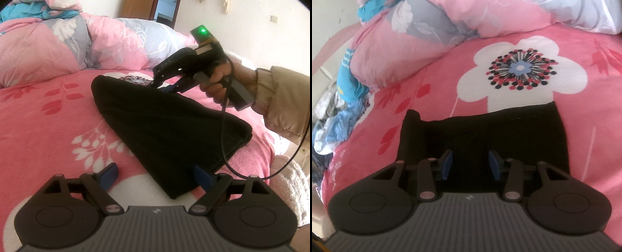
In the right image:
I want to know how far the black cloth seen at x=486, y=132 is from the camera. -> 7.5 inches.
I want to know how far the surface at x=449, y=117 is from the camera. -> 10.1 inches.
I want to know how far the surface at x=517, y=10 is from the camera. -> 9.4 inches.
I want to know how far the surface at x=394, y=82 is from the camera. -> 17.1 inches.
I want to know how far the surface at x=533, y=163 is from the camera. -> 5.5 inches.
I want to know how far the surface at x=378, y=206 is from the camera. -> 1.7 inches.
